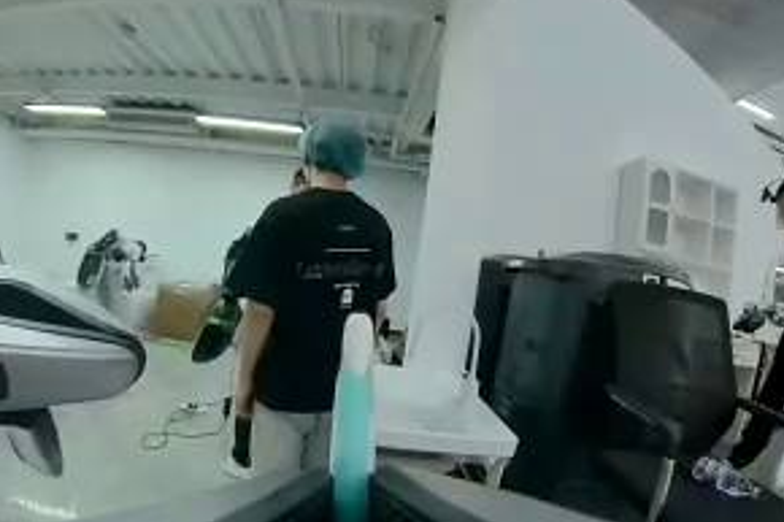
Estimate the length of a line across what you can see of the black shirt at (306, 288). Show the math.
Actual span ~ 63.7 cm
Edge pixels: (254, 387), (356, 196)
Span in the image = sqrt((356 - 254)**2 + (387 - 196)**2) = 217 px
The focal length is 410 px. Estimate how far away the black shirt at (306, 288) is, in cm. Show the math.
Distance = focal length * actual span / span in the image = 410 * 63.7 / 217 = 120.4 cm
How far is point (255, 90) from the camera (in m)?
3.86
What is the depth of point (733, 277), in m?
2.44
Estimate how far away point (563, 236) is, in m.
2.63
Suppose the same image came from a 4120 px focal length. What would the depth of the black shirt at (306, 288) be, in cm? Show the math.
Distance = focal length * actual span / span in the image = 4120 * 63.7 / 217 = 1209.4 cm
